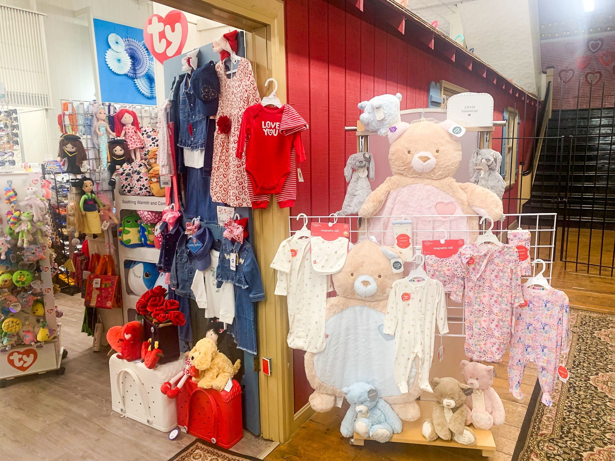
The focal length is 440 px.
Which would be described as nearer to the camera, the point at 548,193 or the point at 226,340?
the point at 226,340

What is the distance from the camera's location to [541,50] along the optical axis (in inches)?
303

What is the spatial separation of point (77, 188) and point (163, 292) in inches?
51.4

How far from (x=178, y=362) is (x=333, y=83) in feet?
5.83

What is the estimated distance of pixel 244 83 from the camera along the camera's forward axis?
6.48 ft

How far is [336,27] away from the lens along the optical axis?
2553 millimetres

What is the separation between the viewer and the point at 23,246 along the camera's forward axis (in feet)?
9.24

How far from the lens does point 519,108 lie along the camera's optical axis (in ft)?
26.6

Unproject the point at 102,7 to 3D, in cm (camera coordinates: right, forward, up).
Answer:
(-240, 516, 260)

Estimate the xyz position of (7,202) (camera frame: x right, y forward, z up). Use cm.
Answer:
(-191, 282, 18)

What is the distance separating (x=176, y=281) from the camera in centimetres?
249

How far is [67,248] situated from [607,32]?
8.31 metres

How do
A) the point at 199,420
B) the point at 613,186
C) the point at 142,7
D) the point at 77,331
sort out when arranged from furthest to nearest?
the point at 613,186
the point at 142,7
the point at 77,331
the point at 199,420

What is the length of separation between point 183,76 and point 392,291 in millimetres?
1580

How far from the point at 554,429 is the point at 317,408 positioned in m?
1.25

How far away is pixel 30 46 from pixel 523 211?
7.96 metres

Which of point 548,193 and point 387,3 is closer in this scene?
point 387,3

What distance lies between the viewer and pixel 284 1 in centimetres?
208

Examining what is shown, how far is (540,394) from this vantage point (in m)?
2.62

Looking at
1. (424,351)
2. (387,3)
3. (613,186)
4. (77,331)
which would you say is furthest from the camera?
(613,186)

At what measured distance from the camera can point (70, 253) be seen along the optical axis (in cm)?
420

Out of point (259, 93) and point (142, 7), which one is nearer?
point (259, 93)

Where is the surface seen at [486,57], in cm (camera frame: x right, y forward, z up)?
(260, 643, 252)
